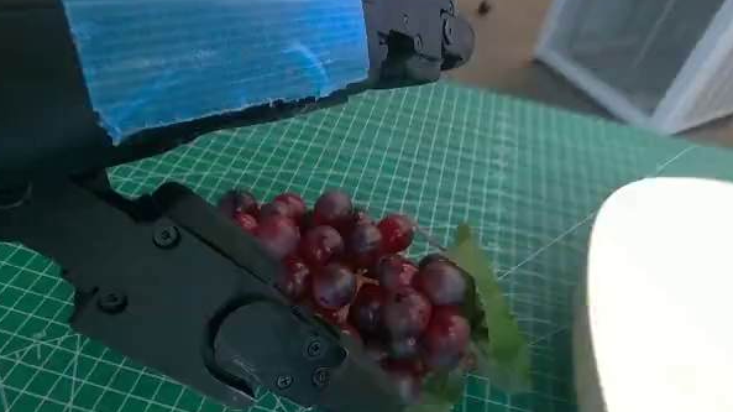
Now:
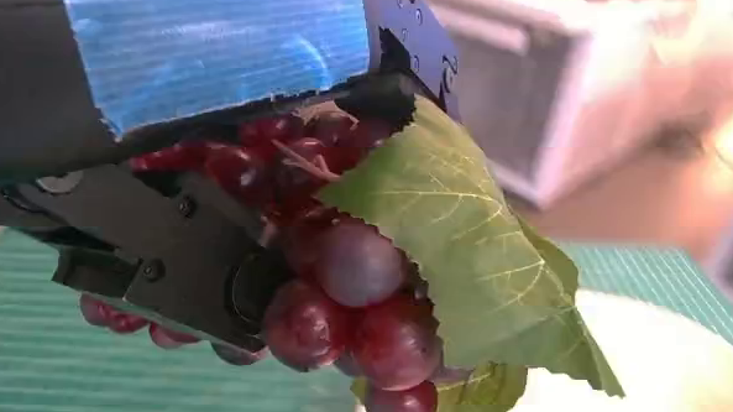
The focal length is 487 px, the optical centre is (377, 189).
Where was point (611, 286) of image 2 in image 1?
out of view
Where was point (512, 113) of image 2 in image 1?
[650, 32]
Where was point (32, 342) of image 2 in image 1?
[219, 150]
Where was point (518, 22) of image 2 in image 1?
out of view
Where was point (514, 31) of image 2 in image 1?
out of view
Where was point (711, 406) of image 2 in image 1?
out of view
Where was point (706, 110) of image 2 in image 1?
out of view
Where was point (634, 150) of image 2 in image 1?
out of view
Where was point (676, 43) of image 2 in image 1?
out of view
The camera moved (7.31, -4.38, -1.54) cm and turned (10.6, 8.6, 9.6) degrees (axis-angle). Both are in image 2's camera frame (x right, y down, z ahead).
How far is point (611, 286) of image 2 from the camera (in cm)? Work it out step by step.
Same point in image 1: out of view, so can't triangulate
Estimated depth ≈ 39.2 cm
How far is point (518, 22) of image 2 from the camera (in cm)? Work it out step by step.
Same point in image 1: out of view, so can't triangulate
Estimated depth ≈ 146.4 cm
